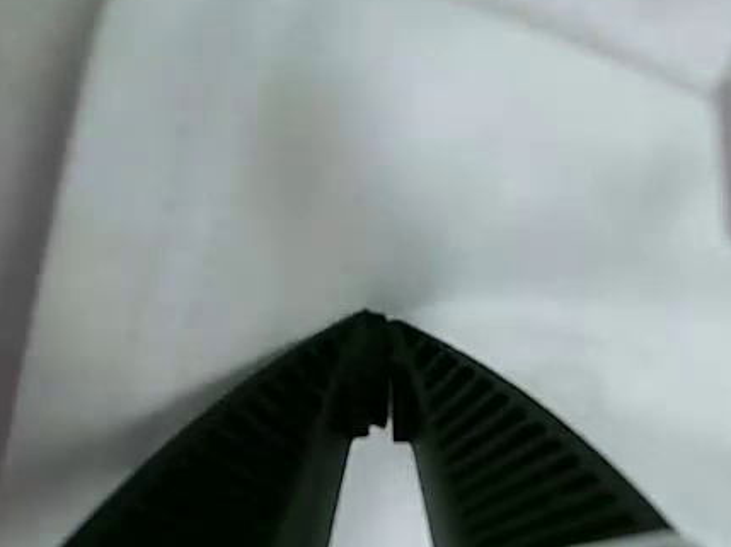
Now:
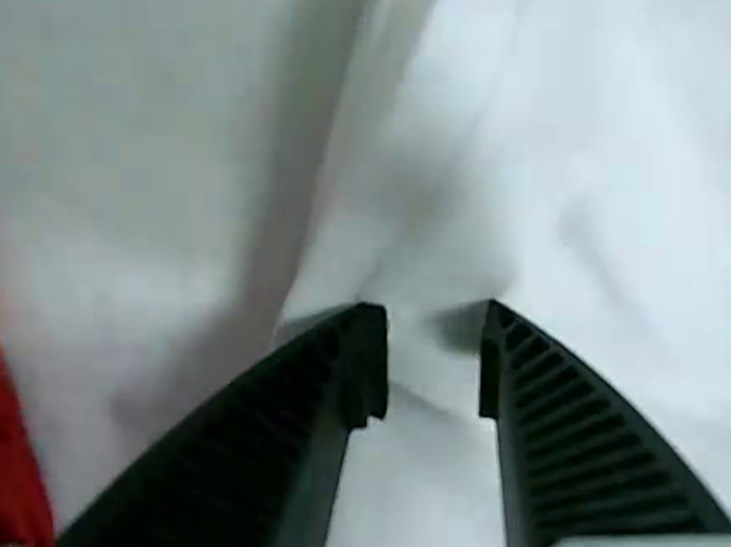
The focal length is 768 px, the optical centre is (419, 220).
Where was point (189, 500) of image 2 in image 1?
on the gripper
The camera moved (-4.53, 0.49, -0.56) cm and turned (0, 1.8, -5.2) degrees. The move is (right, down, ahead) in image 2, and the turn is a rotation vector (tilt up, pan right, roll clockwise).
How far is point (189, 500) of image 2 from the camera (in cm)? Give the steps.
Same point in image 1: it moves with the camera, so can't triangulate
Depth by eye ≈ 8.6 cm
